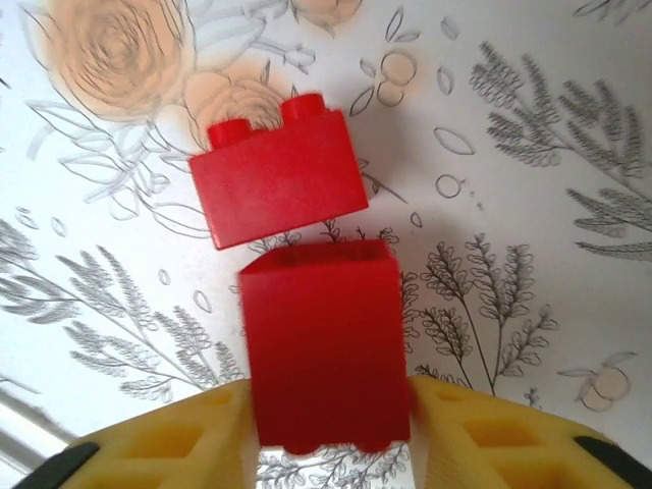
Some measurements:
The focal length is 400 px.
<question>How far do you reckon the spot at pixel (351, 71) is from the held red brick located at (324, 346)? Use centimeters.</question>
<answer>~6.8cm</answer>
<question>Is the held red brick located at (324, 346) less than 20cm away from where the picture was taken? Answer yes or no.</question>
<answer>yes</answer>
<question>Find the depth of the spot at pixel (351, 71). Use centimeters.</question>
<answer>~10.0cm</answer>
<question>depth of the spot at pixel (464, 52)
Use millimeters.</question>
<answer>~97mm</answer>
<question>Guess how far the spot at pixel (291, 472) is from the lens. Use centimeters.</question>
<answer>~12.0cm</answer>
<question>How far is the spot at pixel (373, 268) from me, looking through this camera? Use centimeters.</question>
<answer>~7.8cm</answer>
